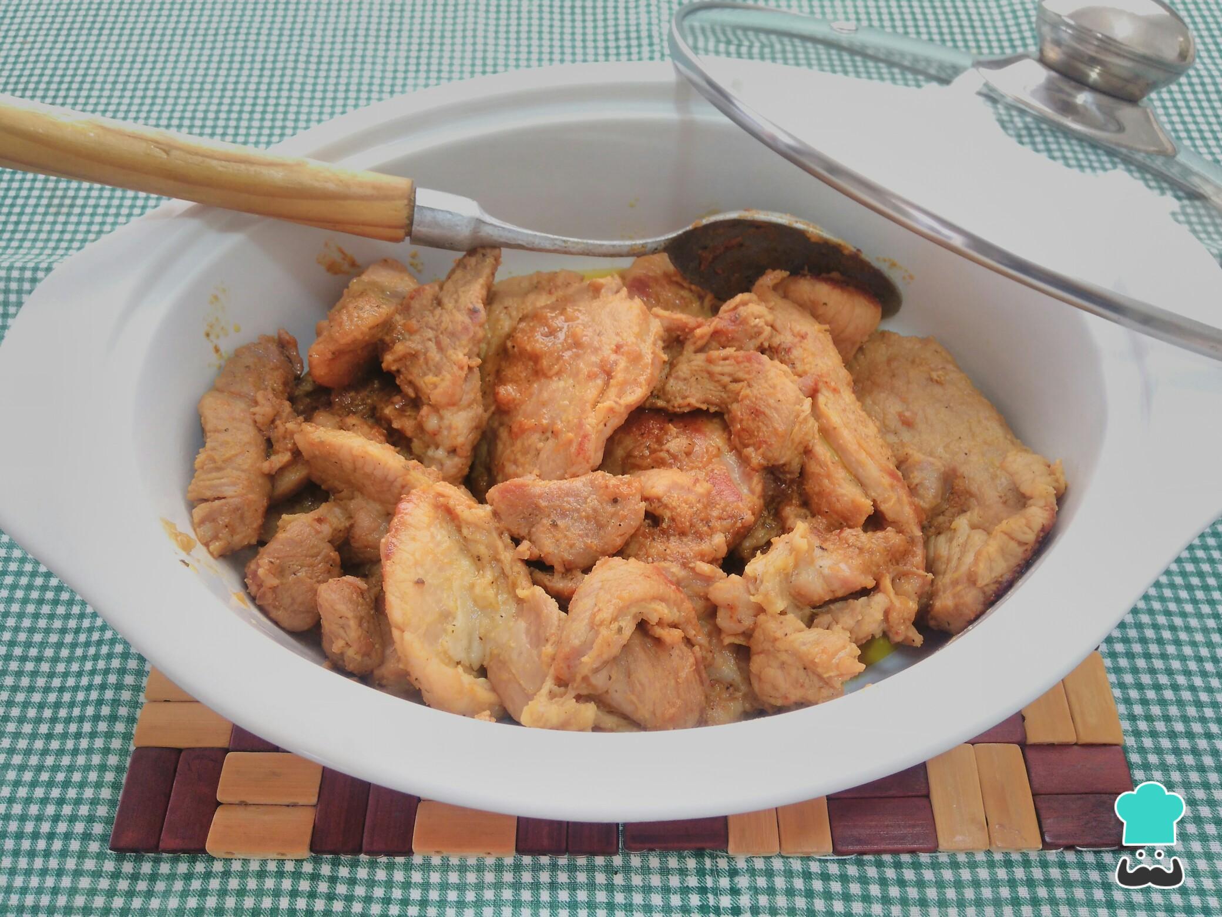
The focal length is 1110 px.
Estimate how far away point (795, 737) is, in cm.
21.9
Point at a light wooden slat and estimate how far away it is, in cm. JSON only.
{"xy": [262, 832], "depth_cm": 27.2}
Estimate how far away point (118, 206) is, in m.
0.40
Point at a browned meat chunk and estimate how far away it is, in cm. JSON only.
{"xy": [957, 474], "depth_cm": 29.4}
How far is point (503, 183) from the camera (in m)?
0.33
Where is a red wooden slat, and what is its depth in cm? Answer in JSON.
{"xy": [143, 801], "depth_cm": 27.8}
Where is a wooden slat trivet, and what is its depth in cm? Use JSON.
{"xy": [881, 815], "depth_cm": 27.4}
